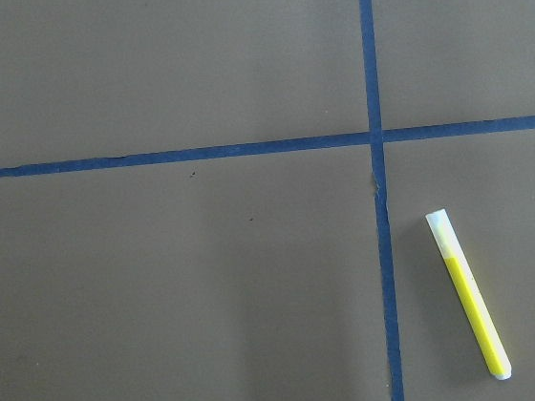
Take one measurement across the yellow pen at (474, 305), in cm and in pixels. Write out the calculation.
Real size: about 13.5 cm
Opposite edges: (435, 212), (505, 379)
Size in pixels = sqrt((505 - 435)^2 + (379 - 212)^2) = 181 px
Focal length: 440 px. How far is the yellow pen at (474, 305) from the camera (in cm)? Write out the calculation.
Distance = focal length * real size / size in pixels = 440 * 13.5 / 181 = 32.8 cm
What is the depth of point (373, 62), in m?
0.365
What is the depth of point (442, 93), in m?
0.355
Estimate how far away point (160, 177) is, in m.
0.388
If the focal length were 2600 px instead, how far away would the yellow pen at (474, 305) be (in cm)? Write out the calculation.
Distance = focal length * real size / size in pixels = 2600 * 13.5 / 181 = 193.9 cm
